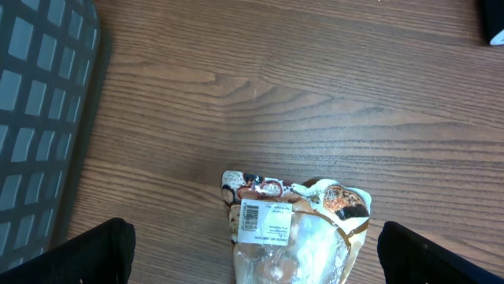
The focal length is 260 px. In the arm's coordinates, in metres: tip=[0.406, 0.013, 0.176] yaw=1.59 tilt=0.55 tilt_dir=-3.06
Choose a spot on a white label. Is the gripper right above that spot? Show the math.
White label: at (264, 216)
Spot straight below the gripper: (259, 192)
Offset right in the picture ≈ 0.006 m
Offset up in the picture ≈ -0.022 m
Picture right, in the arm's axes = (cos(yaw), sin(yaw)) = (cos(1.59), sin(1.59)) = (-0.019, 1.000)
Picture up, in the arm's axes = (-sin(yaw), cos(yaw)) = (-1.000, -0.019)
Move = offset right × picture right + offset up × picture up = 0.006 × (-0.019, 1.000) + (-0.022) × (-1.000, -0.019) = (0.022, 0.006) m
Target = tip + move = (0.406, 0.013) + (0.022, 0.006) = (0.428, 0.019) m
Length of the move = √(0.022² + 0.006²) = 0.023 m
Lined up (within 0.02 m)? 0.023 ≥ 0.02, so no
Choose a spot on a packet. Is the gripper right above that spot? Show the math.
Packet: at (298, 224)
Spot straight below the gripper: (259, 192)
Offset right in the picture ≈ 0.038 m
Offset up in the picture ≈ -0.031 m
Picture right, in the arm's axes = (cos(yaw), sin(yaw)) = (cos(1.59), sin(1.59)) = (-0.019, 1.000)
Picture up, in the arm's axes = (-sin(yaw), cos(yaw)) = (-1.000, -0.019)
Move = offset right × picture right + offset up × picture up = 0.038 × (-0.019, 1.000) + (-0.031) × (-1.000, -0.019) = (0.030, 0.039) m
Target = tip + move = (0.406, 0.013) + (0.030, 0.039) = (0.436, 0.052) m
Length of the move = √(0.030² + 0.039²) = 0.049 m
Lined up (within 0.02 m)? 0.049 ≥ 0.02, so no
